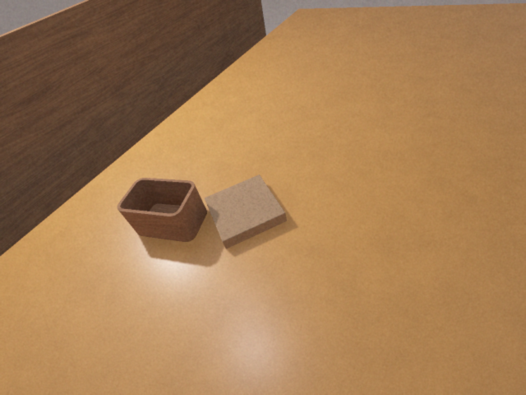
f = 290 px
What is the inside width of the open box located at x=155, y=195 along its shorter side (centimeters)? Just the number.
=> 7.6
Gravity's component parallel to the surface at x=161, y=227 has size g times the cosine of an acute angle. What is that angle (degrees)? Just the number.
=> 0
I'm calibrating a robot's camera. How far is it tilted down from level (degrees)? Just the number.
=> 46
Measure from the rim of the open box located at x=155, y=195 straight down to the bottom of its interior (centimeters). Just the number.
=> 7.2
